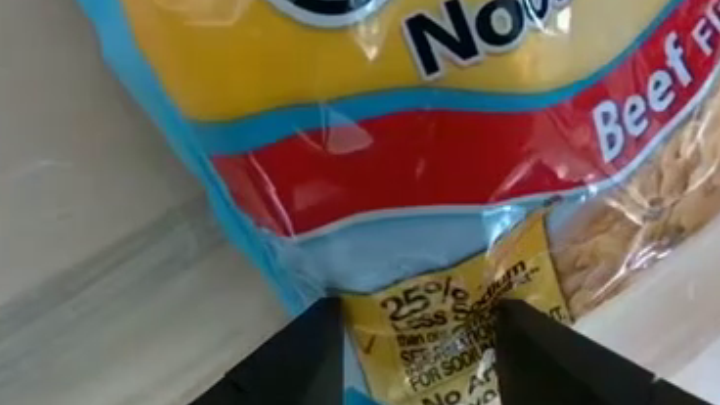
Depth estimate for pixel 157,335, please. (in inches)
4.4 inches
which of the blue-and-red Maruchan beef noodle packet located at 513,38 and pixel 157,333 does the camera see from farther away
pixel 157,333
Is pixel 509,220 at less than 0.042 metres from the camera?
no
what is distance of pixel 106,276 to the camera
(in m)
0.105 metres
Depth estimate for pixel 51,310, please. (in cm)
10.3 centimetres
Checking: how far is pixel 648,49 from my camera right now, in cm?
9.8 centimetres
